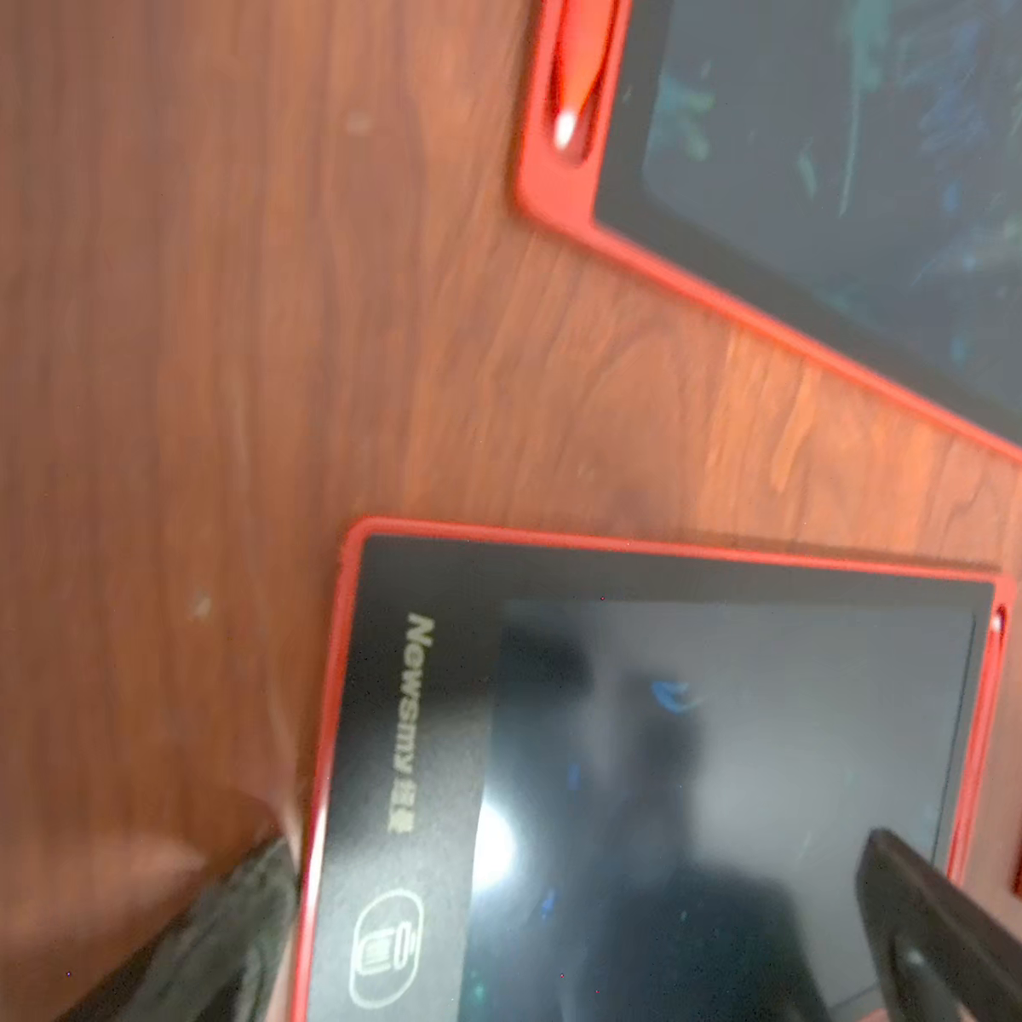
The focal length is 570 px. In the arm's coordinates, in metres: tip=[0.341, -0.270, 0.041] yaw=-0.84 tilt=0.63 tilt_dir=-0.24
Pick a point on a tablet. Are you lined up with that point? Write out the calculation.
Tablet: pixel (631, 732)
Spot straight below the gripper: (531, 787)
Gap right in the image ≈ 0.024 m
Gap up in the image ≈ 0.004 m
Image right, in the arm's axes = (cos(yaw), sin(yaw)) = (cos(-0.84), sin(-0.84)) = (0.667, -0.745)
Image up, in the arm's axes = (-sin(yaw), cos(yaw)) = (0.745, 0.667)
Move = gap right · image right + gap up · image up = 0.024 · (0.667, -0.745) + 0.004 · (0.745, 0.667) = (0.019, -0.015) m
Goal = tip + move = (0.341, -0.270) + (0.019, -0.015) = (0.360, -0.285) m
Distance to move = √(0.019² + (-0.015)²) = 0.024 m
Lined up (within 0.02 m)? 0.024 ≥ 0.02, so no
